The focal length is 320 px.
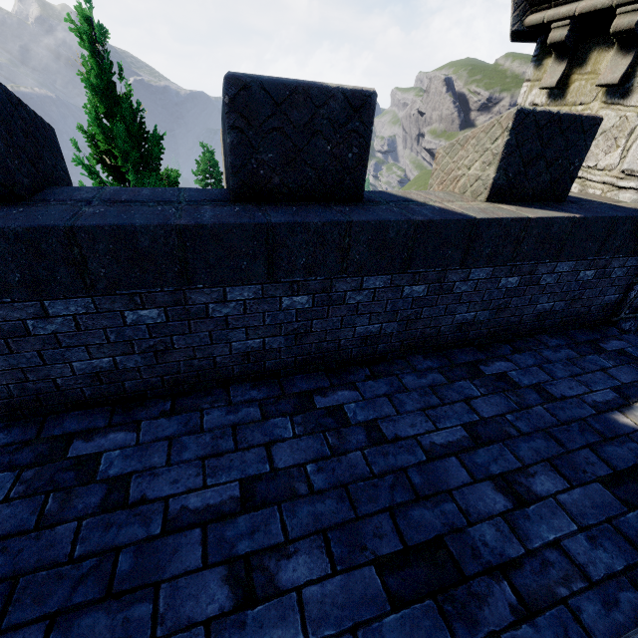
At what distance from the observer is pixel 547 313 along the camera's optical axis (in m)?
4.44

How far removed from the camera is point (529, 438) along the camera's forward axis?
3.04m

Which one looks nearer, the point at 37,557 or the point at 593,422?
the point at 37,557

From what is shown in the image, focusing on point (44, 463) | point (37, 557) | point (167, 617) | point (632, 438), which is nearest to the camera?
point (167, 617)

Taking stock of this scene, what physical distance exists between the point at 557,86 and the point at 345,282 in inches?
220

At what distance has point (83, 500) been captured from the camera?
2301 millimetres

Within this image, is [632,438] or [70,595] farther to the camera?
[632,438]

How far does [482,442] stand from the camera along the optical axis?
117 inches

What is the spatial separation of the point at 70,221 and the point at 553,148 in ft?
16.3

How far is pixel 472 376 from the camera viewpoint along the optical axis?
3.77m

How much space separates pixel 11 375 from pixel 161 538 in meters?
1.85

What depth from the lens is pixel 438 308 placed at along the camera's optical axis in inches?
147

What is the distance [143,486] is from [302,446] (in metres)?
1.25

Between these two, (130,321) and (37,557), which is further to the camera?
(130,321)

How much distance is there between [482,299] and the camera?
12.7 feet

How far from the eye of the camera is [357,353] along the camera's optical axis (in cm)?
371

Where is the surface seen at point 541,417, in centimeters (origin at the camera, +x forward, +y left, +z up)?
(328, -229, -101)

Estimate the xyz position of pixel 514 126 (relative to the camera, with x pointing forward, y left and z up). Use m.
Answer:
(3.48, -2.14, 2.10)

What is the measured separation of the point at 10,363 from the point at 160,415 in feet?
3.98

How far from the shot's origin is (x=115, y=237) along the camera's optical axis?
7.59 feet

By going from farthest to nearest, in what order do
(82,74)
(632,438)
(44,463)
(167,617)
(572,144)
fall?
(82,74), (572,144), (632,438), (44,463), (167,617)

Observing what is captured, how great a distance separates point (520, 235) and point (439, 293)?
1.07 meters

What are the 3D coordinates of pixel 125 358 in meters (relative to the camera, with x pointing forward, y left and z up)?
(2.85, 1.73, -0.35)
